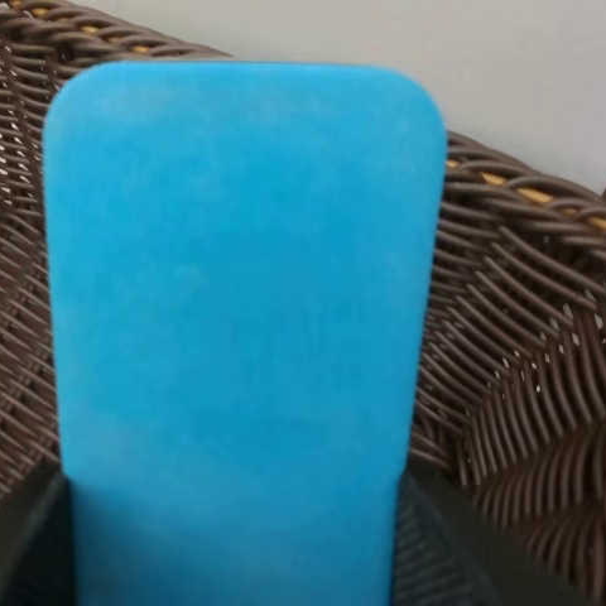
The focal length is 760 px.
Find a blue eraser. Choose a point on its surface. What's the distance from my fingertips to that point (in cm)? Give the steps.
Where the fingertips would meet: pixel (238, 502), depth ≈ 12.0 cm
Blue eraser: pixel (243, 314), depth ≈ 10.0 cm
Forward = object depth − fingertip depth = 10.0 − 12.0 = -2.0 cm
Right of the fingertips ≈ 0.0 cm
Down from the fingertips ≈ -3.0 cm
Straight-line distance = √(forward² + right² + down²) = √((-2.0)² + 0.0² + (-3.0)²) = 3.6 cm
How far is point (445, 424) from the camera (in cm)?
26.8
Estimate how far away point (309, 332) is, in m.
0.100
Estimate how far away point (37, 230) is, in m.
0.309
